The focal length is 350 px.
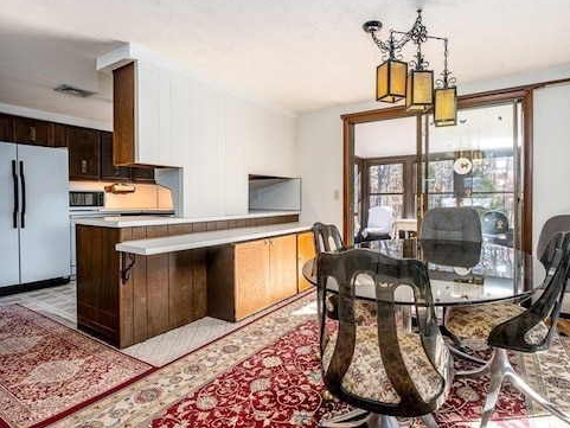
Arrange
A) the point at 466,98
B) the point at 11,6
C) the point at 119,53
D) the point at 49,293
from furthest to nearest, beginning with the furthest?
the point at 49,293 → the point at 466,98 → the point at 119,53 → the point at 11,6

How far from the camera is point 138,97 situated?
3.00 m

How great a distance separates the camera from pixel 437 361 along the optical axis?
1.22 metres

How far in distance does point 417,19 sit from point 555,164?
2.08m

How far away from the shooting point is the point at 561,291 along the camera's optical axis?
1.43m

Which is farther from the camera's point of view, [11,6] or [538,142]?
[538,142]

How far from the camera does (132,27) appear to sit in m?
2.62

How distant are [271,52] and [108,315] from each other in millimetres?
2517

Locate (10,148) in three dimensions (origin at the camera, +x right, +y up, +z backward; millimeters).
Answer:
(-3130, 756, -4356)

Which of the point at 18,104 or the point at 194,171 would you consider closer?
the point at 194,171

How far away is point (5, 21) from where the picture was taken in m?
2.60

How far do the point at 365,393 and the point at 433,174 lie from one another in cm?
314

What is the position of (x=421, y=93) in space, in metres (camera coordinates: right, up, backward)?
(0.82, 0.73, -2.00)

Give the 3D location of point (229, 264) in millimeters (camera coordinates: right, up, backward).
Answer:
(-489, -460, -3239)

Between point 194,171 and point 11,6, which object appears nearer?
point 11,6

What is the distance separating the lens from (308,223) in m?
4.66

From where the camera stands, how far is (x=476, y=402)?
71.6 inches

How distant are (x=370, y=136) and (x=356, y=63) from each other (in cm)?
297

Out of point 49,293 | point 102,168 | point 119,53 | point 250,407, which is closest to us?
point 250,407

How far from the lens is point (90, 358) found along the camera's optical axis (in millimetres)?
2637

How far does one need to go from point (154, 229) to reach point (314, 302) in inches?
70.2

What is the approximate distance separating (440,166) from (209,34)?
2725mm

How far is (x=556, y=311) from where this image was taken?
1.50 m
